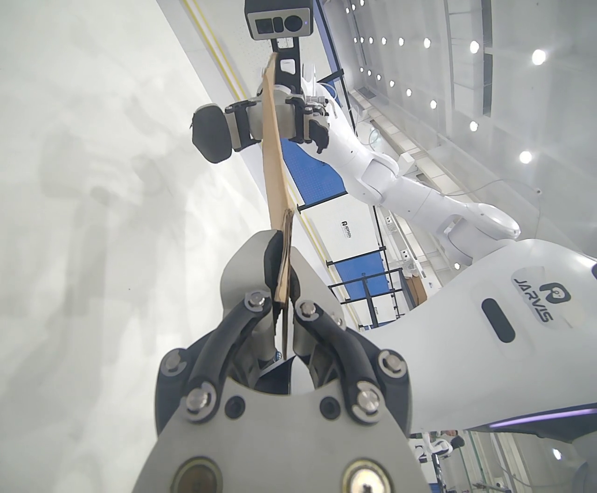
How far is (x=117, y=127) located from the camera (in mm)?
269

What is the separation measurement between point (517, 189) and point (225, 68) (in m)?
5.045

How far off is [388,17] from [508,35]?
10.441 ft

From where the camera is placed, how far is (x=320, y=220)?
3.682m

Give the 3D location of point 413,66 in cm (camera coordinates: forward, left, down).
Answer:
(484.7, -295.0, -421.6)

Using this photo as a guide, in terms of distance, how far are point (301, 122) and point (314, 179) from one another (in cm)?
303.6

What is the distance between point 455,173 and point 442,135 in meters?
0.940

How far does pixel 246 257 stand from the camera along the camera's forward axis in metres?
0.114

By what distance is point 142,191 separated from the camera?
0.283 m

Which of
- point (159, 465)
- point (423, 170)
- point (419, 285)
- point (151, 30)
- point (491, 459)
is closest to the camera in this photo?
point (159, 465)

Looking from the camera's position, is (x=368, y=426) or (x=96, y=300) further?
(x=96, y=300)

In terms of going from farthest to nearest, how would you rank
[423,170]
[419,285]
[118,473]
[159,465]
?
[423,170], [419,285], [118,473], [159,465]

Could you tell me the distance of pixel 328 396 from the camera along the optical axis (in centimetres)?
6.1

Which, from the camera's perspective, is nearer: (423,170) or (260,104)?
(260,104)

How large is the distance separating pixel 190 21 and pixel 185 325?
293.6 centimetres

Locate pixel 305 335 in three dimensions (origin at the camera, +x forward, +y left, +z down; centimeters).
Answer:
(8.6, -0.8, 3.3)

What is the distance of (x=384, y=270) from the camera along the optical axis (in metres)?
3.860

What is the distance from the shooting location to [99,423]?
0.168 metres

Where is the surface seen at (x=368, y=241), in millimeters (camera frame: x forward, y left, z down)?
(3782, -1415, -156)

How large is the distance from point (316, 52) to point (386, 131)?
4349mm

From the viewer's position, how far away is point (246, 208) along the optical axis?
58.1cm

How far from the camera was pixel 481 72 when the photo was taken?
11.361ft

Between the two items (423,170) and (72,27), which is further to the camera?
(423,170)
